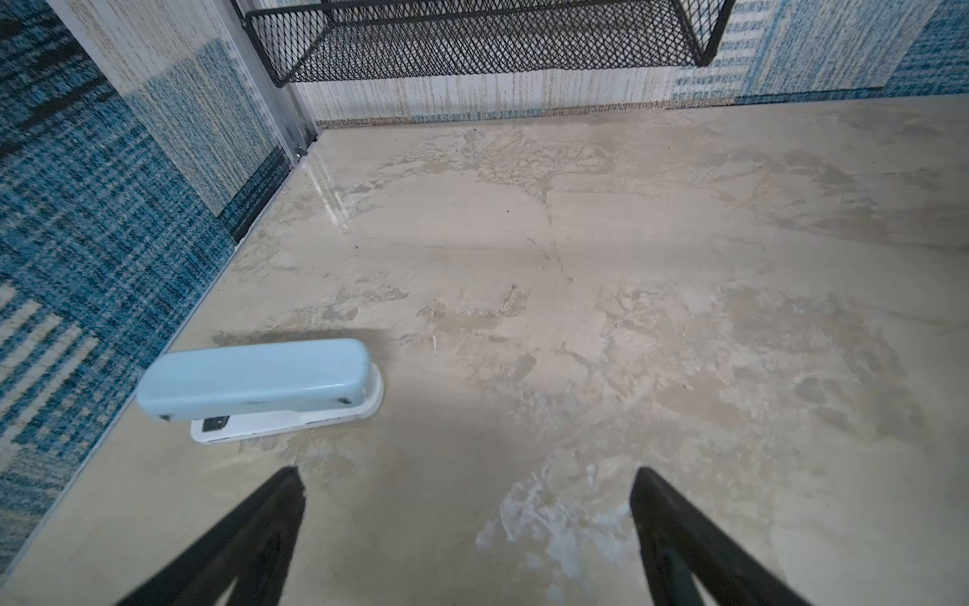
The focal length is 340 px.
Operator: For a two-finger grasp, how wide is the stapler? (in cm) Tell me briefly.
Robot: Maybe 5 cm.
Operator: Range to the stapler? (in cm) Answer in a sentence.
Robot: It's 16 cm away.
